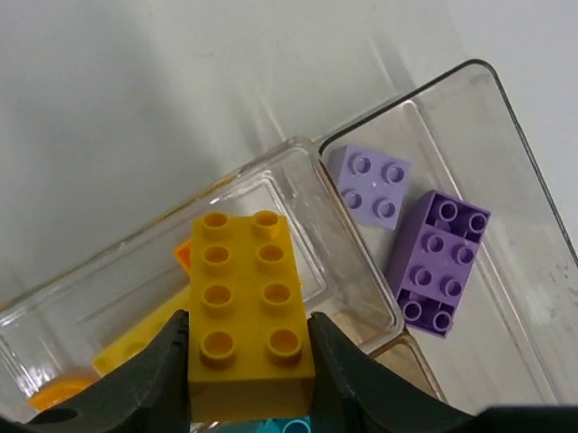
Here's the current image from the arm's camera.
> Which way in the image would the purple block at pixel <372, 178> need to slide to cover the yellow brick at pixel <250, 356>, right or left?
left
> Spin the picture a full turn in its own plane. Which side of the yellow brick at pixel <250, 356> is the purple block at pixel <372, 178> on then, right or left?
right
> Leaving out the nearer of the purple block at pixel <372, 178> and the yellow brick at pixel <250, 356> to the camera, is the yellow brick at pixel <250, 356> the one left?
no
